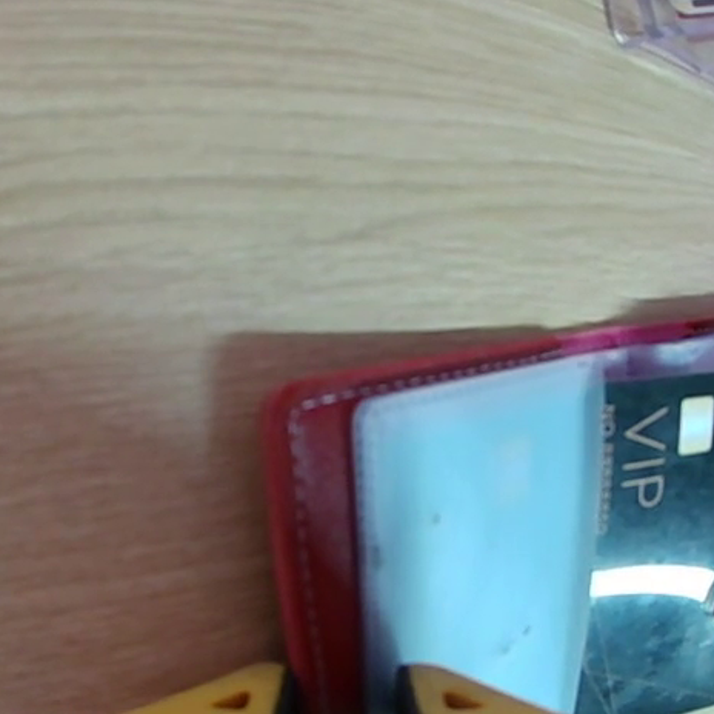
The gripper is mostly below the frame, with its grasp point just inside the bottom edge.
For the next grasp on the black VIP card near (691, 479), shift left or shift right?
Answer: right
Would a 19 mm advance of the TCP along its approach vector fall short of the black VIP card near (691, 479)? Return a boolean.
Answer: true
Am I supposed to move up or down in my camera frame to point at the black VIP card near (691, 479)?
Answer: up
